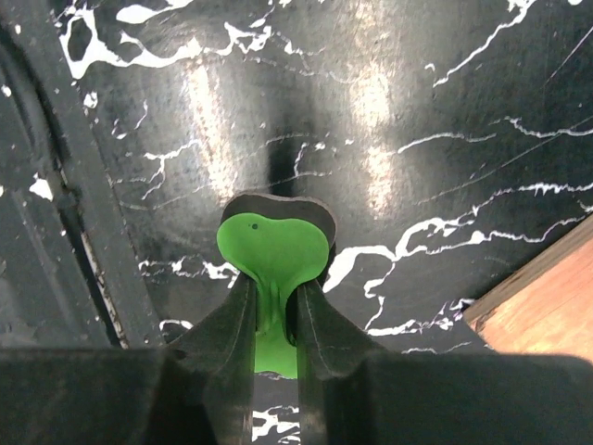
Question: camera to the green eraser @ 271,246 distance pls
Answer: Roughly 4.8 inches.

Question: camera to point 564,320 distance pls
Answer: Roughly 8.3 inches.

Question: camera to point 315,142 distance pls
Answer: Roughly 7.4 inches.

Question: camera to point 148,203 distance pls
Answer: Roughly 7.8 inches.

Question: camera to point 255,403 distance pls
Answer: Roughly 9.8 inches.

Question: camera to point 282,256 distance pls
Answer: Roughly 4.8 inches.

